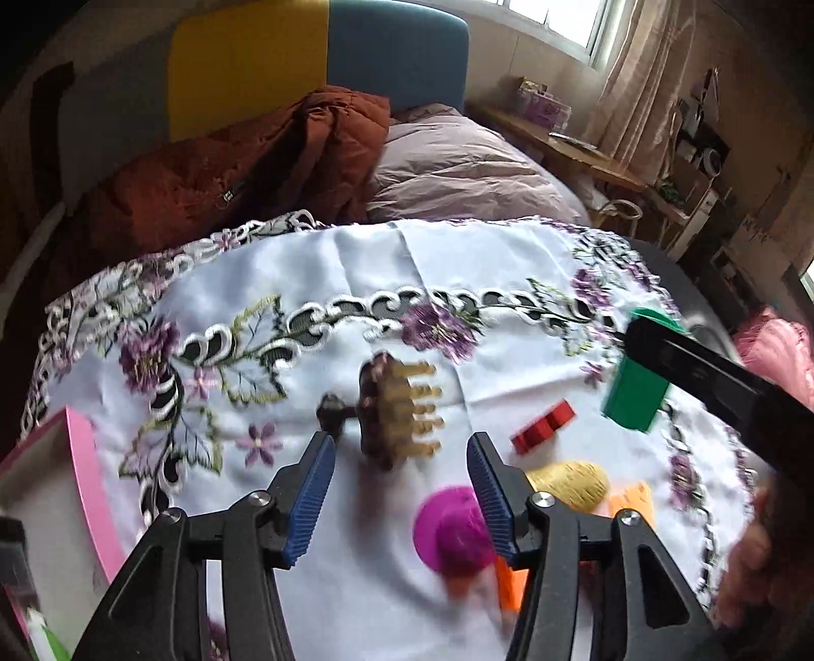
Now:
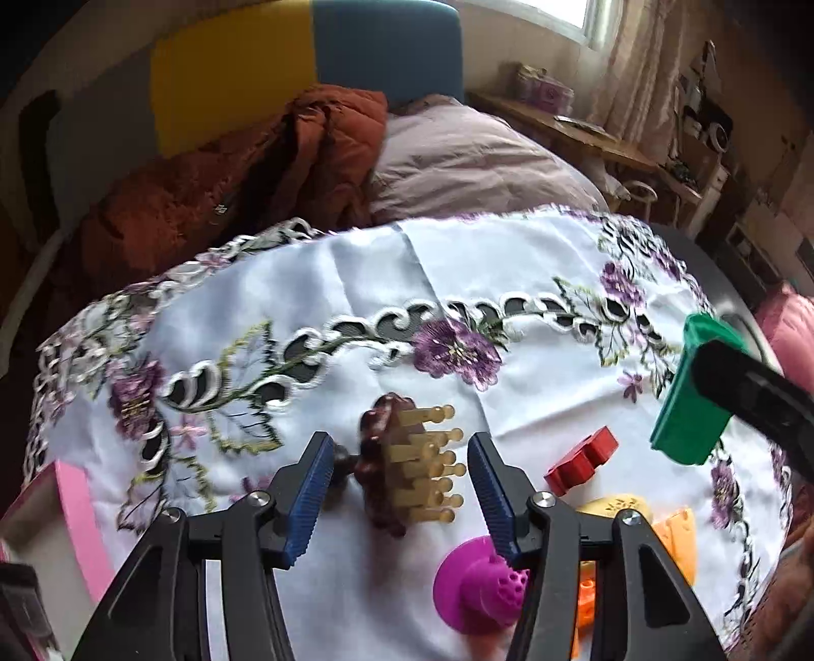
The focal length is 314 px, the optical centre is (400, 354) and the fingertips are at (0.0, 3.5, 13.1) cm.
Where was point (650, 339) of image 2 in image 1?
[614, 337]
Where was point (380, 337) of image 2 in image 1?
[375, 315]
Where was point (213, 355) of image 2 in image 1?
[227, 320]
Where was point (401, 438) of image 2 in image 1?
[393, 386]
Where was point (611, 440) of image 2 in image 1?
[569, 411]
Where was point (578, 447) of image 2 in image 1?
[541, 415]
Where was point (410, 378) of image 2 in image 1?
[398, 349]
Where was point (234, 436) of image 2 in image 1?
[243, 389]
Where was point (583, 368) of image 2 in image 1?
[549, 355]
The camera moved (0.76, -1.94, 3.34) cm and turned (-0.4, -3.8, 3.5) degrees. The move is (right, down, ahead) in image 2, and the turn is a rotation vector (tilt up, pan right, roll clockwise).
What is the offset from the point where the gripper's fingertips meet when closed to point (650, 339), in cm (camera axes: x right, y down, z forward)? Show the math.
Same point in image 1: (614, 337)
Lens distortion: too large to triangulate
Depth by eye: about 22.2 cm
Right of the camera: about 23.2 cm
Down from the camera: about -1.4 cm
Offset = (right, down, depth) - fingertips = (23.2, -1.4, 22.2) - (0.0, 3.5, 13.1) = (23.2, -4.9, 9.1) cm
If I closed now, would that point be between the fingertips? no
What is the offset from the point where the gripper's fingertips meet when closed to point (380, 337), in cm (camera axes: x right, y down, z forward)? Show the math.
Same point in image 1: (375, 315)
Lens distortion: small
With the camera's turn undone = (375, 315) rotated by (0.4, 3.8, -3.5) degrees = (393, 314)
Disparity in y = 314 - 337 = -23 px
Pixels from centre = 314 - 354 = -40 px
Depth = (focal length * move down - pixels from centre * move ahead) / disparity = (314 * (-1.94) - (-40) * 3.34) / (-23) = (-609.16 - (-133.6)) / (-23) = -475.56 / (-23) = 20.7 cm
Right of the camera = (x - centre x) * depth / focal length = (380 - 400) * 20.7 / 314 = -1.3 cm
Down from the camera = (y - centre y) * depth / focal length = (337 - 354) * 20.7 / 314 = -1.1 cm
Offset = (right, down, depth) - fingertips = (-1.3, -1.1, 20.7) - (0.0, 3.5, 13.1) = (-1.3, -4.6, 7.6) cm
If I closed now, would that point be between the fingertips? no
